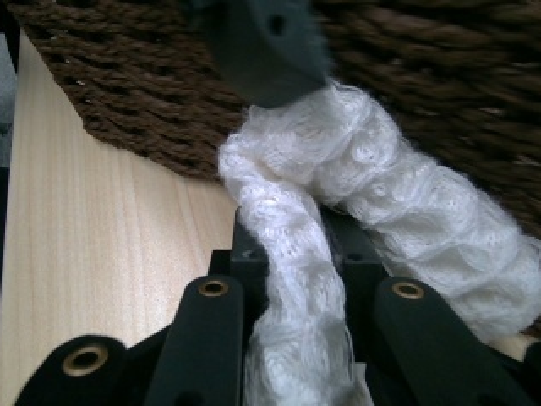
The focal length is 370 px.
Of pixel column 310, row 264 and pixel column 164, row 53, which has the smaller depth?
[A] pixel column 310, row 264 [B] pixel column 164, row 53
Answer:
[A] pixel column 310, row 264
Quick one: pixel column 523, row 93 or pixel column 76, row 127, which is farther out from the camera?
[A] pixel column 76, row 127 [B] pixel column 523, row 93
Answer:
[A] pixel column 76, row 127
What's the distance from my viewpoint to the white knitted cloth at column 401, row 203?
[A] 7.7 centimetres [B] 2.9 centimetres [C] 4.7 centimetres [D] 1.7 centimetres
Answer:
[A] 7.7 centimetres
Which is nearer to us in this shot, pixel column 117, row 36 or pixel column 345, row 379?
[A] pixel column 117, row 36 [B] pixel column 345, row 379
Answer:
[B] pixel column 345, row 379
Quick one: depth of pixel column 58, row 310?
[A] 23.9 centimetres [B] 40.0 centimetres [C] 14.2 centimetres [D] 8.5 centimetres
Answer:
[C] 14.2 centimetres
